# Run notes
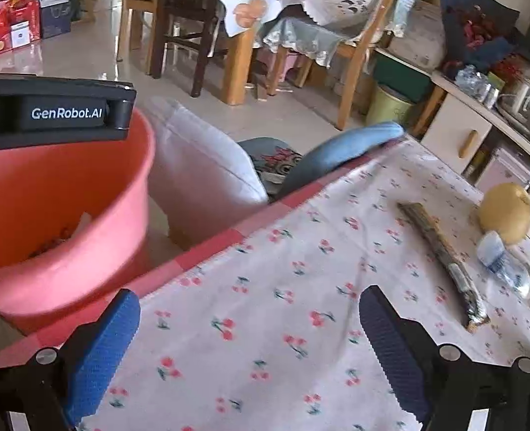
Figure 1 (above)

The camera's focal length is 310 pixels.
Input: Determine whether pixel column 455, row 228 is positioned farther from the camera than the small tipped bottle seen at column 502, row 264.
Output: Yep
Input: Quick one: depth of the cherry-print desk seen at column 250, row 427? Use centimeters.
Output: 14.1 centimetres
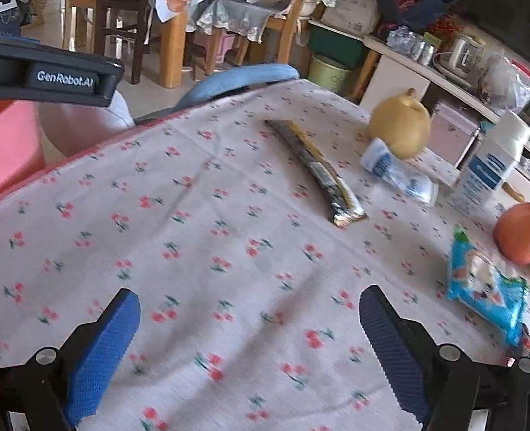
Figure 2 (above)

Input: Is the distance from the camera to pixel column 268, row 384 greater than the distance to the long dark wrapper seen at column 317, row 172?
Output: Nope
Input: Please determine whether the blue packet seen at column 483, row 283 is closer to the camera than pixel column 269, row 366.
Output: Nope
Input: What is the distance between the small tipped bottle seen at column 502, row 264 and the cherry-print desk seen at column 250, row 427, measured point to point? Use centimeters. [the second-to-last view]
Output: 29.7 centimetres
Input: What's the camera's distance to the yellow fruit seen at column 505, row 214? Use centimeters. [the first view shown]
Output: 28.6 centimetres
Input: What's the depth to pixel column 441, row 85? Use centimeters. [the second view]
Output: 104.2 centimetres
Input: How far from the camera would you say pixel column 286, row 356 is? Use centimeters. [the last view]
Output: 16.1 centimetres
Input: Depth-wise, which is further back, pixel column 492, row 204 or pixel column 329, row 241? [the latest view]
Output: Pixel column 492, row 204
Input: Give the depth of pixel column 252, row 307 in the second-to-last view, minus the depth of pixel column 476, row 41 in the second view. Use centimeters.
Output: -75.7 centimetres
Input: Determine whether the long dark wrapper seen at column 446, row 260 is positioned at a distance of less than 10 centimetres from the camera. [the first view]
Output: Nope
